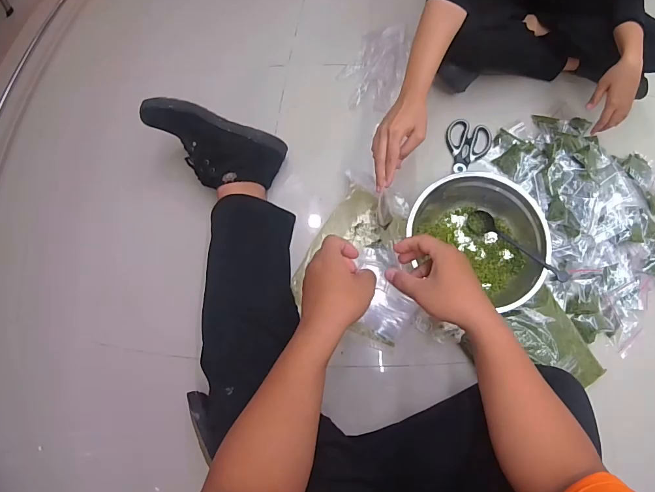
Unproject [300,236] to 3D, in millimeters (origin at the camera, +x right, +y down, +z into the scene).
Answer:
(-46, -16, 680)

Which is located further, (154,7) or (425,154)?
(154,7)

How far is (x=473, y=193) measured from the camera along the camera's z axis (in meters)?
0.65

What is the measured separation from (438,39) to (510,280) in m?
0.42

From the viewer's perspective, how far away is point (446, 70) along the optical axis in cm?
69.4

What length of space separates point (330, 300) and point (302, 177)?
0.33m

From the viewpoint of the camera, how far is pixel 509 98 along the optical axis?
2.427 feet

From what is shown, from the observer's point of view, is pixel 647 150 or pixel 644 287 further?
pixel 647 150

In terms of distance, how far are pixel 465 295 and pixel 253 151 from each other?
42.2 cm

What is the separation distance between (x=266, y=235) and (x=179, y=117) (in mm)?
249

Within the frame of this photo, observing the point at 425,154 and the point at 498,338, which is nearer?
the point at 498,338

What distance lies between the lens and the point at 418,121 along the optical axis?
0.58 meters

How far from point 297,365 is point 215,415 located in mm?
162

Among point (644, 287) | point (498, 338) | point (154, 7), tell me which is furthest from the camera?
point (154, 7)

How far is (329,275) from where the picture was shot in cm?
46.5

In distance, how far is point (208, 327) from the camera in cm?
55.8

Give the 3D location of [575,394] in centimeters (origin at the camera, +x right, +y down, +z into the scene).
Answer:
(31.4, 20.8, 43.5)

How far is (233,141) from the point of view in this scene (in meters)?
0.65

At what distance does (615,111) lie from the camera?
1.780 ft

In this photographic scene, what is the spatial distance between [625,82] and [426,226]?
1.440 feet

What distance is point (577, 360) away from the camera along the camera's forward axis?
523 millimetres

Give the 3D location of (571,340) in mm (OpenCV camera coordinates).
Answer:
(372, 159, 537)

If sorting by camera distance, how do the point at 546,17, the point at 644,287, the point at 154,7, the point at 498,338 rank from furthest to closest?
the point at 154,7, the point at 546,17, the point at 644,287, the point at 498,338
